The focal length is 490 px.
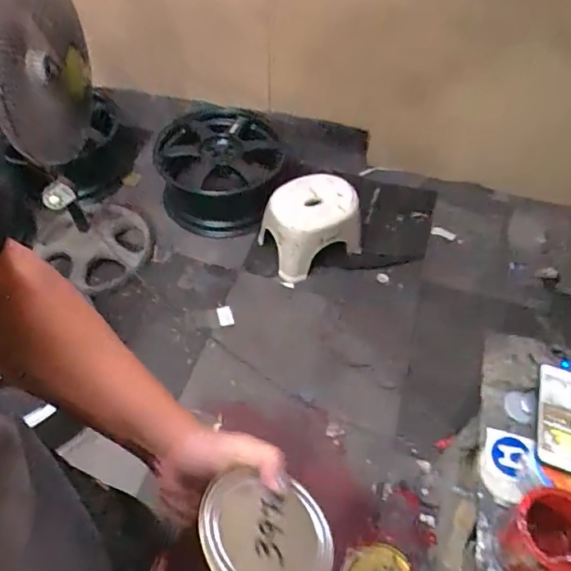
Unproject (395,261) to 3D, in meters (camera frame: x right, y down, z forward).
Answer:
(0.427, -0.094, 1.915)

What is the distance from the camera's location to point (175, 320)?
1.609m

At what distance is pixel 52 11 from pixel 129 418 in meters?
1.179

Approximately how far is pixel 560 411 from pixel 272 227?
1105 millimetres

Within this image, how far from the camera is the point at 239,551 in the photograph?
0.347 meters

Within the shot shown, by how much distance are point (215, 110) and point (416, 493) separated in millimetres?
1486

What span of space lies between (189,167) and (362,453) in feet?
3.836

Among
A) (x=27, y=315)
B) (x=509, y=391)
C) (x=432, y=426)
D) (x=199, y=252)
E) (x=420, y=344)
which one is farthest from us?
(x=199, y=252)

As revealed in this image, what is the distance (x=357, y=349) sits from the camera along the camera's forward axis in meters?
1.600

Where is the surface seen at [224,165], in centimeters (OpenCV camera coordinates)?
(-22.7, -44.7, 182.5)

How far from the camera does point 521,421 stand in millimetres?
818

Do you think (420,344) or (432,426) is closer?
(432,426)

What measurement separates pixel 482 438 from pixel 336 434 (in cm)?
64.8

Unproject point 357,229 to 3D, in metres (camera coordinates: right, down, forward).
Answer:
(0.241, -0.189, 1.651)

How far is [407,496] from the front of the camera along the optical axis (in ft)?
4.283

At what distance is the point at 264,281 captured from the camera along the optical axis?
5.699 feet

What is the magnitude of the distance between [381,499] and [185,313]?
2.676 feet

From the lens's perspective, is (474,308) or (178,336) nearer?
(178,336)

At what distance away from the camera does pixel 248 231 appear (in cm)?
181.7

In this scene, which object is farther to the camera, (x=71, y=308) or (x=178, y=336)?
(x=178, y=336)

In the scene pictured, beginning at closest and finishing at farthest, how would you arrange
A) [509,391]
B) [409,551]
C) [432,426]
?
[509,391] < [409,551] < [432,426]

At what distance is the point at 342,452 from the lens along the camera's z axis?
4.502ft

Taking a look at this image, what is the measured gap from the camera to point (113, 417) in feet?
1.382
